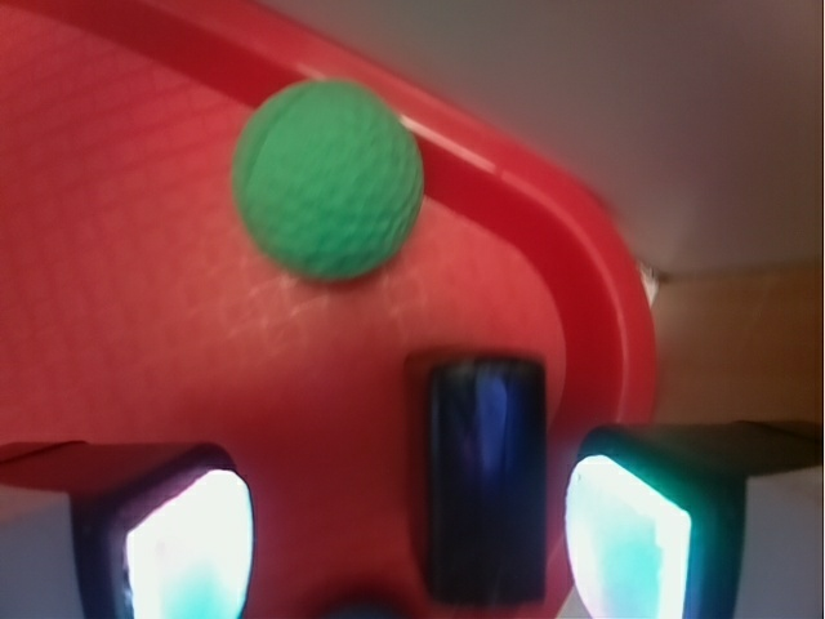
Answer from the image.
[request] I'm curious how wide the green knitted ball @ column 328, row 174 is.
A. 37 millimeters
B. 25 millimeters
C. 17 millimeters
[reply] A.
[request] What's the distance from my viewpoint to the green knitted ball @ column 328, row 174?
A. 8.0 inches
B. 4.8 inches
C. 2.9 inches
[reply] C.
